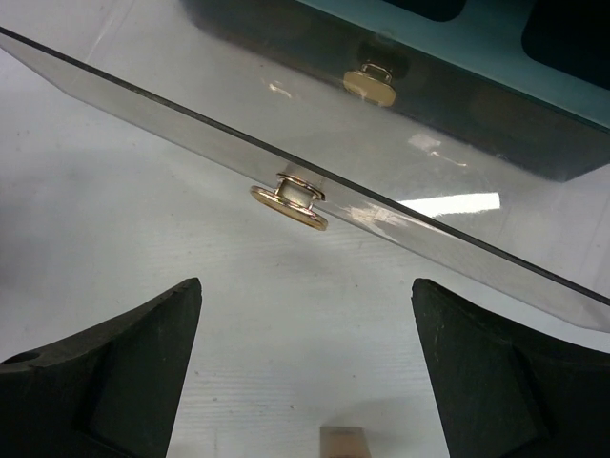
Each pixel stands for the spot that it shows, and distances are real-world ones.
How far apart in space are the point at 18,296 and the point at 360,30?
0.317 meters

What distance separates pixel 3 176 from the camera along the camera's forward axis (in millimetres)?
304

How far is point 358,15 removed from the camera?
8.98 inches

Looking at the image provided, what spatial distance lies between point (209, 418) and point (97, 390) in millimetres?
221

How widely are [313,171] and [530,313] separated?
0.732ft

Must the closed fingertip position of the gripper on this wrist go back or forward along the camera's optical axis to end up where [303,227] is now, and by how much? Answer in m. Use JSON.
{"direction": "forward", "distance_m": 0.145}

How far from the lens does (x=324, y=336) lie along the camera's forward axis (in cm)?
28.0

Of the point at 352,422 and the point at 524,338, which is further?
the point at 352,422

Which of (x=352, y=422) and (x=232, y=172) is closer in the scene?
(x=352, y=422)

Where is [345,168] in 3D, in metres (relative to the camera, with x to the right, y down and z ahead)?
(0.029, -0.051, 0.301)

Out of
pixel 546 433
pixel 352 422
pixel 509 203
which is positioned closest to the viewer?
pixel 546 433

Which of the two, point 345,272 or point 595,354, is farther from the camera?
point 345,272

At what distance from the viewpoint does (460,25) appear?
0.225 meters

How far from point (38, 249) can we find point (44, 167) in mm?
68

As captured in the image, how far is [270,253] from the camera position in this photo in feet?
0.955

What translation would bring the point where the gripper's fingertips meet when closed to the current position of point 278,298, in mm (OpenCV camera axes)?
(-21, 27, 137)

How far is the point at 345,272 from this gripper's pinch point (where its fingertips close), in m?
0.142

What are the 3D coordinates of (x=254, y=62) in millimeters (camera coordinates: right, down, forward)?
(-47, -144, 317)

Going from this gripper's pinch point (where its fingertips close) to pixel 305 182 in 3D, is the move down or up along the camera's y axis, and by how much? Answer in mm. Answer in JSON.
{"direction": "up", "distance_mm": 46}

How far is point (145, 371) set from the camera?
0.326 ft

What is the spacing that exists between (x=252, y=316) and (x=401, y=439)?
0.140m

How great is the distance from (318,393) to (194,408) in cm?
9.2

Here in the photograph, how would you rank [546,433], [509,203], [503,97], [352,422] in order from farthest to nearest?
[509,203] > [352,422] > [503,97] > [546,433]

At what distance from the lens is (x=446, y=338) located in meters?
0.112

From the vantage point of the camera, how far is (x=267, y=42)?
29.1cm

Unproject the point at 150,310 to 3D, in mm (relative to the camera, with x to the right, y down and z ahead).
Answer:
(-46, 23, 108)

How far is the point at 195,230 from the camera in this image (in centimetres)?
29.5
